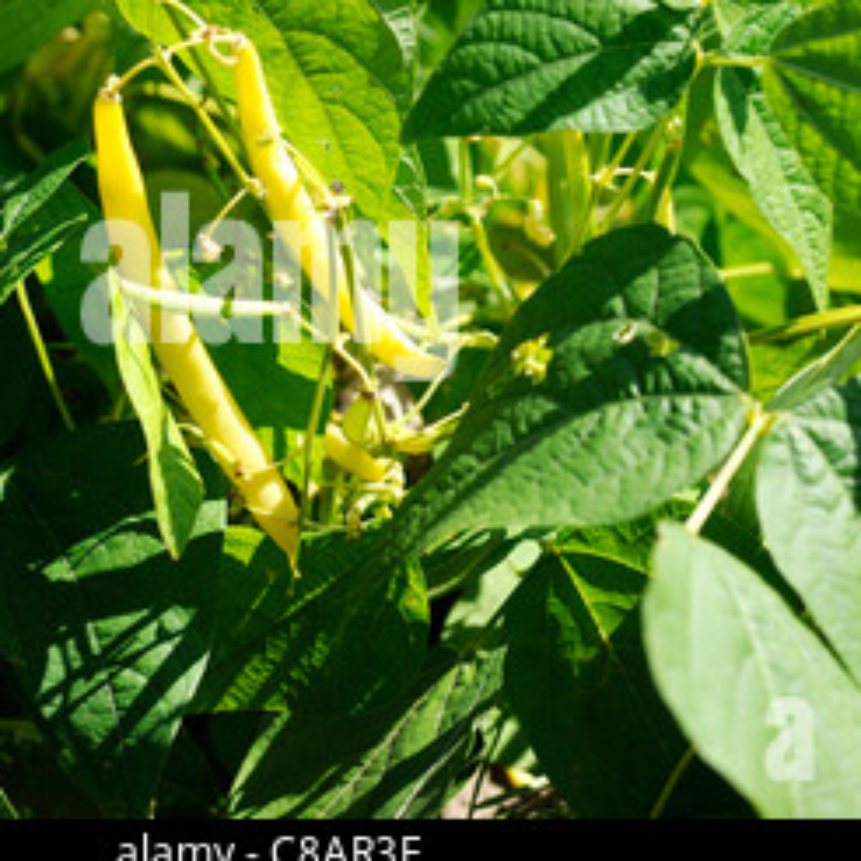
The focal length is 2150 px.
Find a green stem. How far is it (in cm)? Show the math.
Location: (481, 229)
Opposite edges: (460, 145), (512, 306)
Size in the image = √((512 - 460)² + (306 - 145)²) = 169 px
True size ≈ 4.6 cm
Distance from the camera = focal length · true size / size in the image = 2150 · 4.6 / 169 = 58.5 cm
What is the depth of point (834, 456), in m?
0.475
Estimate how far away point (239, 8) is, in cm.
53.3
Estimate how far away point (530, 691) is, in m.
0.540
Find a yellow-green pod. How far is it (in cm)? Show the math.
Location: (183, 334)
Opposite edges: (96, 99), (292, 561)
Size in the image = √((292 - 96)² + (561 - 99)²) = 502 px
True size ≈ 12.7 cm
Distance from the camera = focal length · true size / size in the image = 2150 · 12.7 / 502 = 54.4 cm
